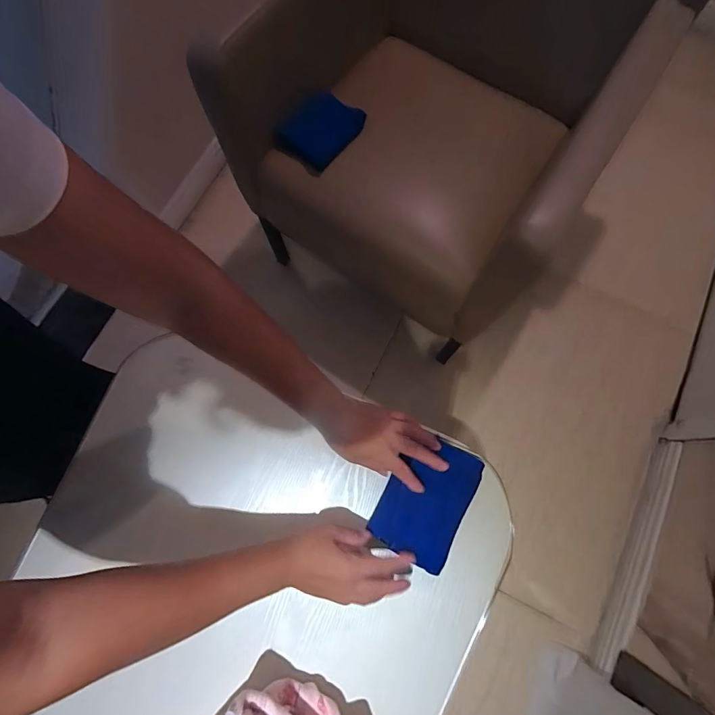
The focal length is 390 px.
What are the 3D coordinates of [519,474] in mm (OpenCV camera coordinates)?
(451, 327, 1088)

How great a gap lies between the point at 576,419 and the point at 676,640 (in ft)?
1.878

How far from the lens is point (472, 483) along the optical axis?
0.509 metres

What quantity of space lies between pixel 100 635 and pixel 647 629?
1053 millimetres

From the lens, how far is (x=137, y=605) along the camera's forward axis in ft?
0.987

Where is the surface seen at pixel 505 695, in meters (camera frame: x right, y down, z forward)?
(0.359, 0.820, 0.948)

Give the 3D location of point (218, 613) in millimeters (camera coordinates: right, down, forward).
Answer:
(-125, 230, 350)

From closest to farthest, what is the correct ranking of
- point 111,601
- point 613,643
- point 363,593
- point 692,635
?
point 111,601
point 363,593
point 692,635
point 613,643

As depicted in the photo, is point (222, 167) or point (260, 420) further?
point (222, 167)

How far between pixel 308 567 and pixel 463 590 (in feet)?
0.770

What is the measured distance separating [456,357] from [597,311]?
503 mm

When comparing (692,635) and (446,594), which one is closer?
(446,594)

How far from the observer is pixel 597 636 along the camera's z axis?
3.133ft

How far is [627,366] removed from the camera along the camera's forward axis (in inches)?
47.57

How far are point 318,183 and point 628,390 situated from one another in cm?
108.8

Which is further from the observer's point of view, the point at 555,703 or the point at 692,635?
the point at 555,703

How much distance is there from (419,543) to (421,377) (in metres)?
0.665

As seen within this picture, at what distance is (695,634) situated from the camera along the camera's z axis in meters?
0.741

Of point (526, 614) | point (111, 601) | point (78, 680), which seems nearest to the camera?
point (78, 680)

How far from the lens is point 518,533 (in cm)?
104.6

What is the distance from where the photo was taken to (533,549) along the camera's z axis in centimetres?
107.6

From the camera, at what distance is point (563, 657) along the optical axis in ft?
3.066

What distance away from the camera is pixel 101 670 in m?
0.275
